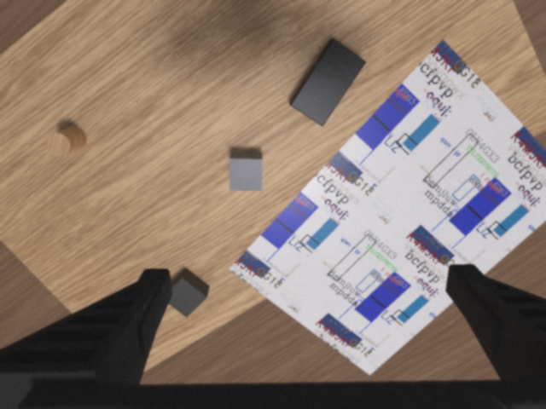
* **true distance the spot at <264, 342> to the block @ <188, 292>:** 4.4 inches
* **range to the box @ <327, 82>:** 14.0 inches
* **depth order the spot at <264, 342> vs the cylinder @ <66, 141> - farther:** the spot at <264, 342>
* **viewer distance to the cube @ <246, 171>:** 14.6 inches
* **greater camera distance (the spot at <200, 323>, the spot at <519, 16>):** the spot at <200, 323>
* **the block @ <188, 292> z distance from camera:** 16.4 inches
